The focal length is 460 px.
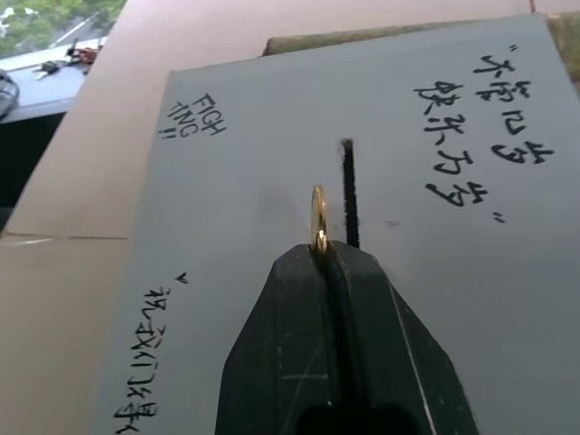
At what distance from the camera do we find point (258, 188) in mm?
132

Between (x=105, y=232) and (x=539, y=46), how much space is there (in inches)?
11.24

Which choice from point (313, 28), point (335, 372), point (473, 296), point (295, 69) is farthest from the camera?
point (313, 28)

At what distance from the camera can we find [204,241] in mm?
126

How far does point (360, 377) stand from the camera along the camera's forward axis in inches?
2.40

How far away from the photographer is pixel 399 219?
11.6 cm

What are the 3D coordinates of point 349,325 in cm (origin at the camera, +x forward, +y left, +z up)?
(6.8, -0.9, -1.6)

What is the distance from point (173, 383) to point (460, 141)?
0.314ft

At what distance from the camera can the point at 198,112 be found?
0.505 ft

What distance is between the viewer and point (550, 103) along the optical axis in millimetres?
125

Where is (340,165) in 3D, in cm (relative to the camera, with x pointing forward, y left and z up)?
(12.9, -1.4, 1.5)

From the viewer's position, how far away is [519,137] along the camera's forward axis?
0.122 m

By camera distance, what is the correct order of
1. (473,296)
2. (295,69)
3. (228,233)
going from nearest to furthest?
(473,296), (228,233), (295,69)

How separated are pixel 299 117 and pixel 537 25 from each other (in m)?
0.077

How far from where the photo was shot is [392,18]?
1.277ft

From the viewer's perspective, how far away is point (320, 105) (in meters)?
0.143

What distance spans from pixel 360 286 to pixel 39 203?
1.162 feet

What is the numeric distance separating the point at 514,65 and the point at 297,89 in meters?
0.064

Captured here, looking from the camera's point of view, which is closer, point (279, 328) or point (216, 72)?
point (279, 328)

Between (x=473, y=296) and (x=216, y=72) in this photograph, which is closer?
(x=473, y=296)

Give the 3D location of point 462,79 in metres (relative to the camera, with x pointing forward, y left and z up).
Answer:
(0.135, -0.050, 0.040)

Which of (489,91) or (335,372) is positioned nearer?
(335,372)
